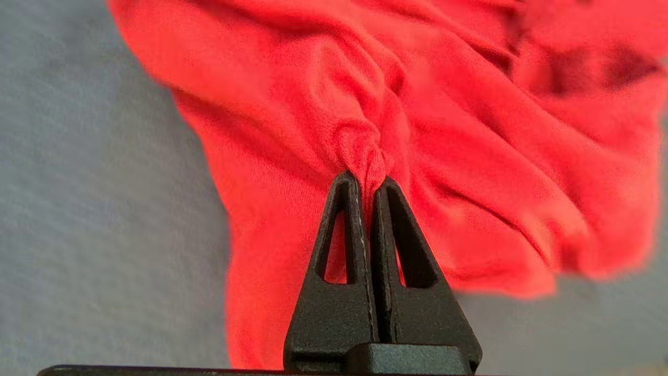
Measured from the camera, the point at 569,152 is 16.5 centimeters away.
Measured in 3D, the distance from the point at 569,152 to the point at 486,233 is 5.9 centimeters.
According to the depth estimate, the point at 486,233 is 16.0 centimeters from the camera.
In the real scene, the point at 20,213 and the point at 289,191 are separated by 13.6 centimeters, point to point.
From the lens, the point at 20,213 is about 16.4 centimeters away.
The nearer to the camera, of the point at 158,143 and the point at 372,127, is the point at 372,127.
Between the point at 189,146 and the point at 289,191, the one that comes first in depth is the point at 289,191.
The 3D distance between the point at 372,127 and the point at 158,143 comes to 11.5 centimeters.
